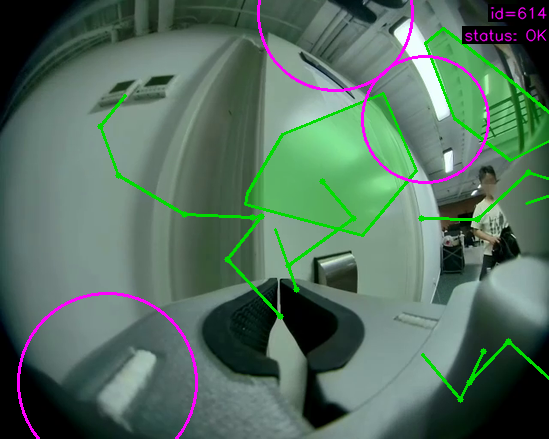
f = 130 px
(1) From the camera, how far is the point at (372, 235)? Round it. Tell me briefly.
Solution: Looks like 0.21 meters.
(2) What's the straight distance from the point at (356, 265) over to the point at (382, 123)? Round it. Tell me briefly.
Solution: 0.90 meters or so.
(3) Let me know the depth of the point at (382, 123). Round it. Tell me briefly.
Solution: The point at (382, 123) sits about 0.54 meters away.
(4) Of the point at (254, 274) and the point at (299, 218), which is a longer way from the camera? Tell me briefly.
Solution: The point at (299, 218) is the farther one.
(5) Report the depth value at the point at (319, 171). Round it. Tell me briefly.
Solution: Somewhere near 0.17 meters.
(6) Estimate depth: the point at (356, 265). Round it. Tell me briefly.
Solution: The camera is 0.15 meters from the point at (356, 265).
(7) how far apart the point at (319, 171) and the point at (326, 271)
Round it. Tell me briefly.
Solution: Straight line: 0.13 meters.
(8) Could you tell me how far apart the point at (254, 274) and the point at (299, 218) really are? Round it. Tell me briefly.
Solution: It's about 0.07 meters.
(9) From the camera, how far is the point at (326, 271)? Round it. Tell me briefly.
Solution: 0.12 meters from the camera.
